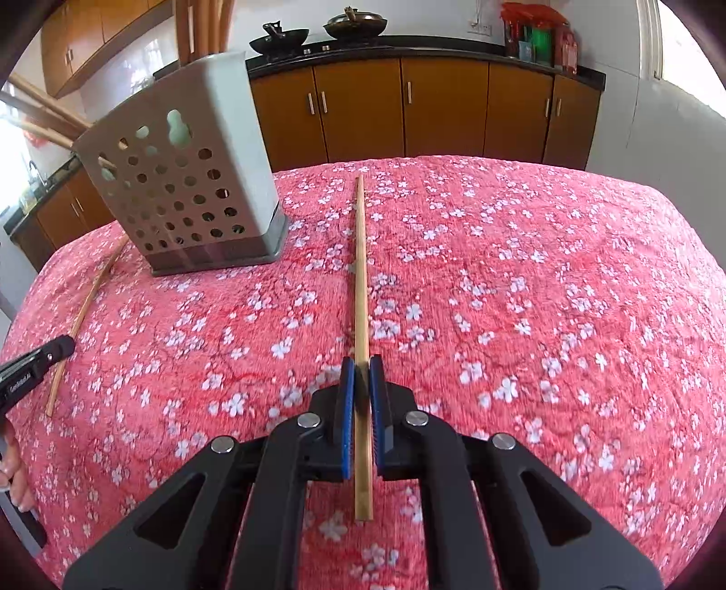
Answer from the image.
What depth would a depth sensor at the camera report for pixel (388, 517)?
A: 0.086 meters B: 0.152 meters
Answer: A
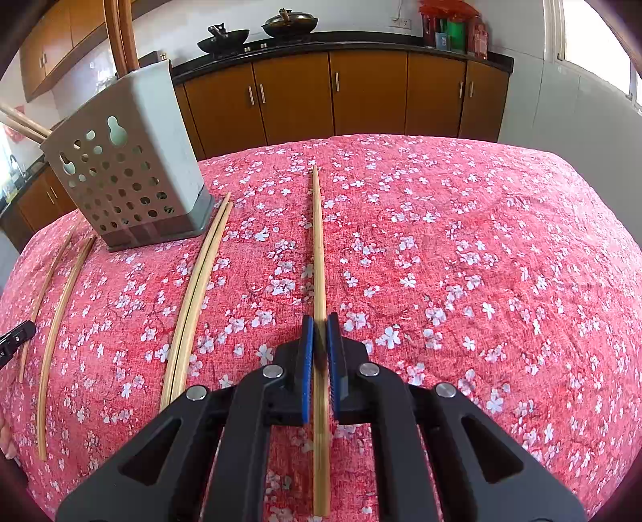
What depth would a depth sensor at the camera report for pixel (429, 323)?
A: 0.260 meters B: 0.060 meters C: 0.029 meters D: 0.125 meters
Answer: D
